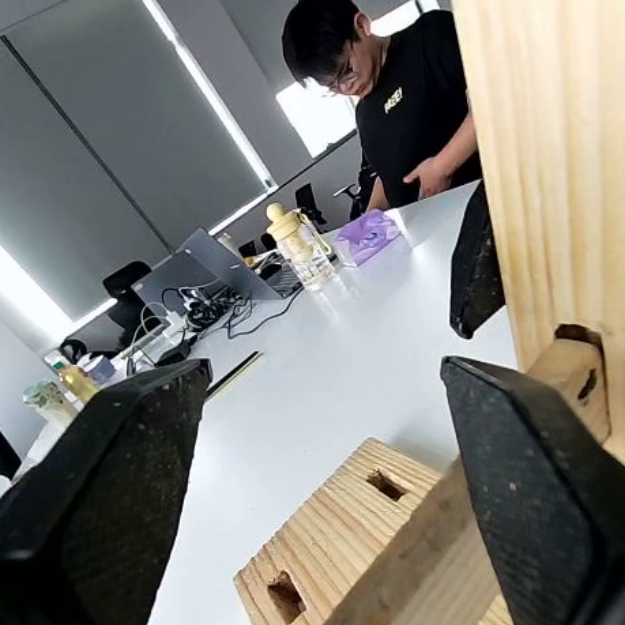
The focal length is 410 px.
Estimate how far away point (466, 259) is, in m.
0.137
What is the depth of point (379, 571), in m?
0.084
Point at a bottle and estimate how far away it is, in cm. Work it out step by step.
Pixel: (302, 247)
Edge pixels: (282, 255), (316, 232)
Size in pixels = sqrt((316 - 282)^2 + (255 - 232)^2) = 41 px
Physical size: about 8.4 cm
Distance = focal length * physical size / size in pixels = 410 * 8.4 / 41 = 84.0 cm
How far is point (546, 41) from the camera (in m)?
0.079
